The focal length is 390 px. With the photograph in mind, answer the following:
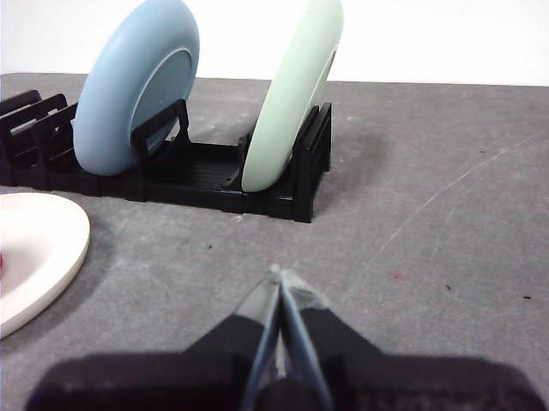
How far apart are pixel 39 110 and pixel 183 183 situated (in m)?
0.204

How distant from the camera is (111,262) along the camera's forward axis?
0.331m

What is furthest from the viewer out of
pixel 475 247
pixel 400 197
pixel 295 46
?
pixel 400 197

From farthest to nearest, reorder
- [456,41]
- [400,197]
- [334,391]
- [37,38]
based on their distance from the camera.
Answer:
[37,38] > [456,41] > [400,197] > [334,391]

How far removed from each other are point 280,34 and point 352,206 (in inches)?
18.99

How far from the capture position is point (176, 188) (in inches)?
15.44

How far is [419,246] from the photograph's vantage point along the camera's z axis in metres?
0.328

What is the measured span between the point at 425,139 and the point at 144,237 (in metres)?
0.366

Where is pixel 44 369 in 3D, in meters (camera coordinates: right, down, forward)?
(-0.150, 0.105, 0.245)

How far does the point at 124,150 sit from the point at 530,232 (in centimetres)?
37.7

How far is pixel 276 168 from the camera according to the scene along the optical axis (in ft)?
1.067

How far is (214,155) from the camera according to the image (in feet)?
1.559

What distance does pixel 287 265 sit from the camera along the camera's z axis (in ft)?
1.038

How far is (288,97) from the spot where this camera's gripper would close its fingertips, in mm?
181

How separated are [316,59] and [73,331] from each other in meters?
0.261

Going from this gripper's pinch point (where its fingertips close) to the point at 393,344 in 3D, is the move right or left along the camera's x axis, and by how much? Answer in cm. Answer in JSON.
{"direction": "right", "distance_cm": 7.2}

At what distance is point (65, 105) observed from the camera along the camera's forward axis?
50.0 centimetres

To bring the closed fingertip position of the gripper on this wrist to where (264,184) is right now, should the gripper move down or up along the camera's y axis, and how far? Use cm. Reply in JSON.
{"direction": "up", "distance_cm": 4.4}

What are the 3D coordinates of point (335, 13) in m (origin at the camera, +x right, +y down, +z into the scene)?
(0.042, -0.149, 0.301)

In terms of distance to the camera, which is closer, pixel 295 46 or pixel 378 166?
pixel 295 46

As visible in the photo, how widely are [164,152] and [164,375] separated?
0.412 m

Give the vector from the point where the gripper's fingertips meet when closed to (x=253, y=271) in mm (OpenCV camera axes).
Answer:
(-22, 29, 178)

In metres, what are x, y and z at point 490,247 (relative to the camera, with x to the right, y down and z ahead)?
(0.173, 0.036, 0.321)

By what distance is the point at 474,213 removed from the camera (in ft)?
1.188

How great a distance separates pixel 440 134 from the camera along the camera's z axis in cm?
51.7

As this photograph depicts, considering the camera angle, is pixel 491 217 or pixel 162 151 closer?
pixel 491 217

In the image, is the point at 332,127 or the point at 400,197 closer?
the point at 400,197
